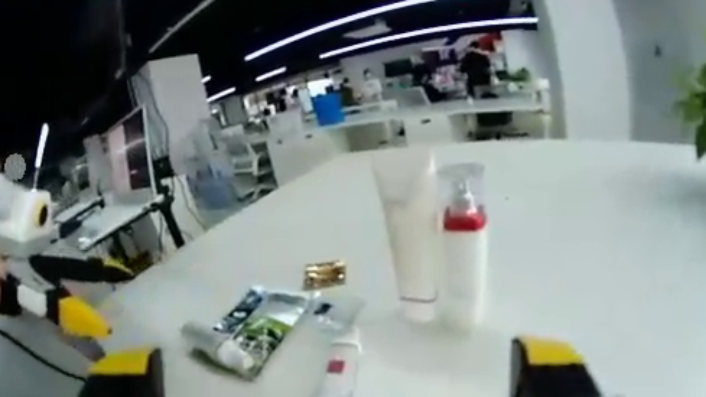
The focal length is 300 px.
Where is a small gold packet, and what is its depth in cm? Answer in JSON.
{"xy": [328, 273], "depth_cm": 45.2}
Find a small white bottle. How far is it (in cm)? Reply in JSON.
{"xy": [462, 290], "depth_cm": 25.8}
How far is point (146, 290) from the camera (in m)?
0.51
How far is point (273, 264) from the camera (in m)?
0.52
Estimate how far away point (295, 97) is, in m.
5.11
